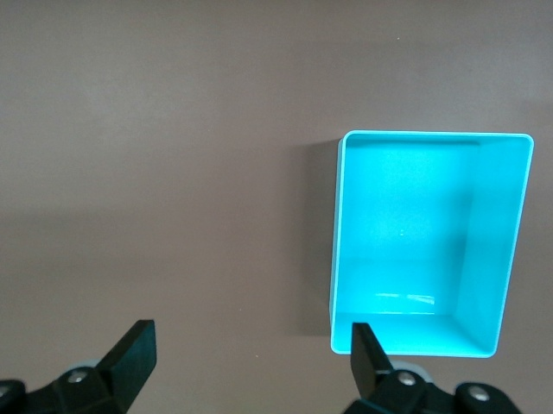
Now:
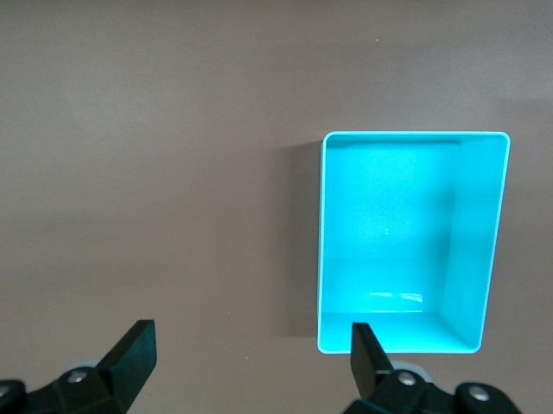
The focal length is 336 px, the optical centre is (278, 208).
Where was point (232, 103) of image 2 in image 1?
[249, 99]
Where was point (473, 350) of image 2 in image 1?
[489, 354]
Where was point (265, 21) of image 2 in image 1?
[285, 18]
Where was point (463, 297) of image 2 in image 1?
[479, 300]
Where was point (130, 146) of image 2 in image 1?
[147, 141]
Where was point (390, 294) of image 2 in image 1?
[404, 296]
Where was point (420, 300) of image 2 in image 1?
[432, 302]
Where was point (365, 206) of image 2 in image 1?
[380, 206]
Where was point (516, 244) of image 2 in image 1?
[534, 248]
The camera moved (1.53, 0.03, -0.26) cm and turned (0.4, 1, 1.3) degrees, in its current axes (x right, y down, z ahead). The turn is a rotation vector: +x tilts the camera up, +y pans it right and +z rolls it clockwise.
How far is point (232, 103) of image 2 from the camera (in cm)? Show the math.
Match in image 1: (249, 99)
Lens distortion: small
With the camera's turn undone = (249, 99) rotated by (-0.4, -1, -1.3) degrees = (241, 102)
Parallax in x = 241 - 232 = 9 px, too small to triangulate
Depth ~ 51.6 cm
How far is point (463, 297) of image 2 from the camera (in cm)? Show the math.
Match in image 1: (479, 300)
Lens distortion: small
With the camera's turn undone = (479, 300) rotated by (-0.4, -1, -1.3) degrees = (474, 297)
Parallax in x = 474 - 463 = 11 px
Pixels from centre = 474 - 278 = 196 px
Depth = (focal length * move right - pixels from centre * move ahead) / parallax = (336 * 1.53 - 196 * (-0.26)) / 11 = (514.08 - (-50.96)) / 11 = 565.04 / 11 = 51.4 cm
